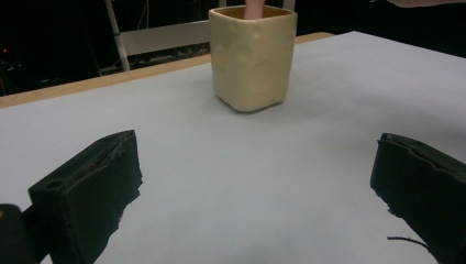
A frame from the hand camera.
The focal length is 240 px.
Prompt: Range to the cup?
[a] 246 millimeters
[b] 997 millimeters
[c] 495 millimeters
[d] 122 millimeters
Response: a

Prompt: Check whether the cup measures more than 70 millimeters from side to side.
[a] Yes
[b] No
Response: a

